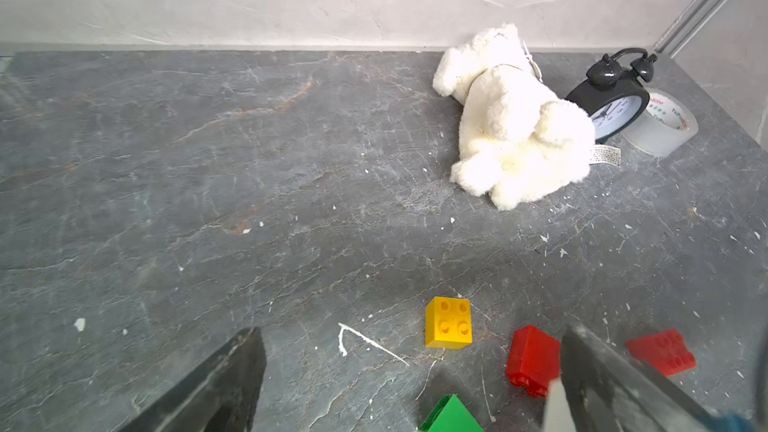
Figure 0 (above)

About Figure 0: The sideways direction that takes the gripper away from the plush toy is left.
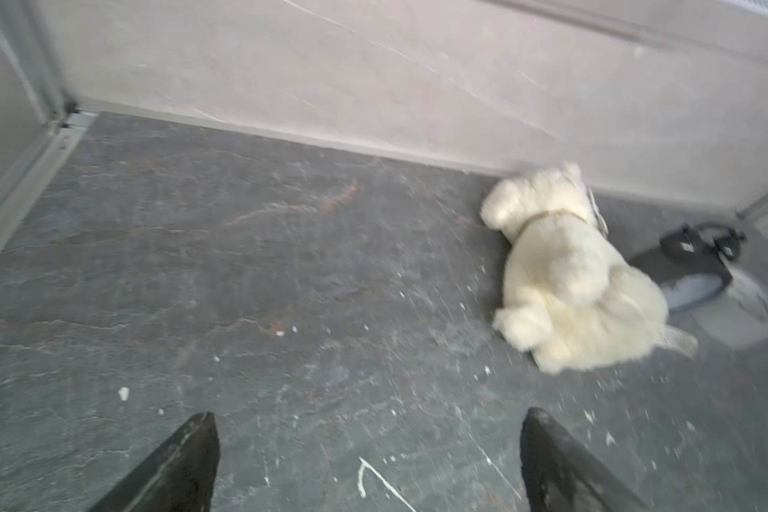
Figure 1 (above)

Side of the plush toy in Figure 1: right.
